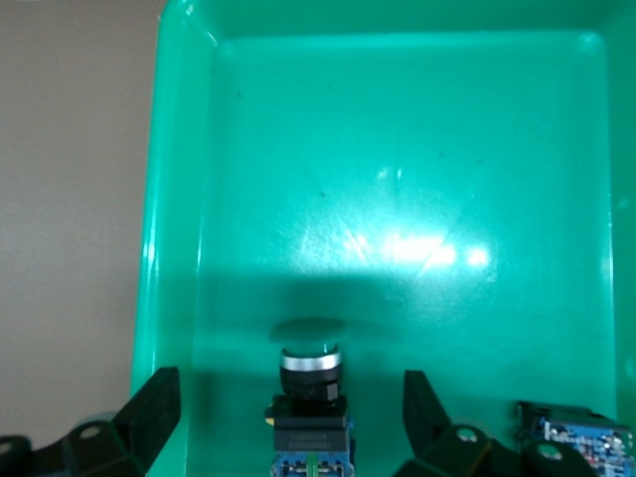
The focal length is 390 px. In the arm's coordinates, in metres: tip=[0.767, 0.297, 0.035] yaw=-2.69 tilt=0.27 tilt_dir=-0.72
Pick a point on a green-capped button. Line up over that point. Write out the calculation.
Green-capped button: pixel (310, 393)
Going straight down, the gripper lands at: (296, 378)
Error right in the picture ≈ 0.005 m
Error up in the picture ≈ -0.007 m
Picture right, in the arm's axes = (cos(yaw), sin(yaw)) = (cos(-2.69), sin(-2.69)) = (-0.900, -0.436)
Picture up, in the arm's axes = (-sin(yaw), cos(yaw)) = (0.436, -0.900)
Move = error right × picture right + error up × picture up = 0.005 × (-0.900, -0.436) + (-0.007) × (0.436, -0.900) = (-0.008, 0.004) m
New position = tip + move = (0.767, 0.297) + (-0.008, 0.004) = (0.759, 0.301) m
Distance to move = √((-0.008)² + 0.004²) = 0.009 m
Lined up already (within 0.02 m)? 0.009 < 0.02, so yes
